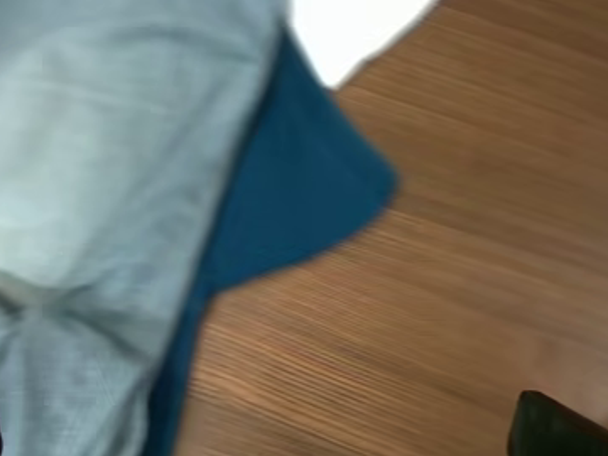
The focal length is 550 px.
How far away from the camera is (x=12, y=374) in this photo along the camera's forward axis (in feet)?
0.741

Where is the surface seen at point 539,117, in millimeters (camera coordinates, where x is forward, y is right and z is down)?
(357, 148, -70)

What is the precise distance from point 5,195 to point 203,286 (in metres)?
0.111

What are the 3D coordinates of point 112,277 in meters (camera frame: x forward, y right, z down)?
(0.266, -0.096, 0.025)

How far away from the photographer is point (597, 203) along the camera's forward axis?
352 millimetres

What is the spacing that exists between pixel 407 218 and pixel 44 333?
20.9 cm

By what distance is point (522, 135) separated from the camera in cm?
35.3

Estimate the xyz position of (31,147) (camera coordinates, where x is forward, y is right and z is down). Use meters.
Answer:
(0.270, -0.140, -0.041)

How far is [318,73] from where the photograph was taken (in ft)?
1.096

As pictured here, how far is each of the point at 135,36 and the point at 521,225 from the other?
250 millimetres

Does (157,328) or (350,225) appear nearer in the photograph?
(157,328)

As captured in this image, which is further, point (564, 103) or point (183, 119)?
point (564, 103)

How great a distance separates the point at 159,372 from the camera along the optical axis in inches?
11.09

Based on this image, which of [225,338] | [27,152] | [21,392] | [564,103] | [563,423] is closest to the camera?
[563,423]

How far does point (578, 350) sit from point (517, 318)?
0.132 feet

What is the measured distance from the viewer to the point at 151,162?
27.9 centimetres

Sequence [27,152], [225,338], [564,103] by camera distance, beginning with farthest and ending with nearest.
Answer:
1. [564,103]
2. [225,338]
3. [27,152]

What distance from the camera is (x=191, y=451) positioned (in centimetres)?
29.4

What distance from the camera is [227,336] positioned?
307mm

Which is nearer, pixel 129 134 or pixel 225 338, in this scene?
pixel 129 134

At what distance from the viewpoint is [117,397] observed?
0.783 feet

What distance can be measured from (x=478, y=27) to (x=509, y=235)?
13.6cm

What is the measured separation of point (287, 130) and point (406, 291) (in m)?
0.116
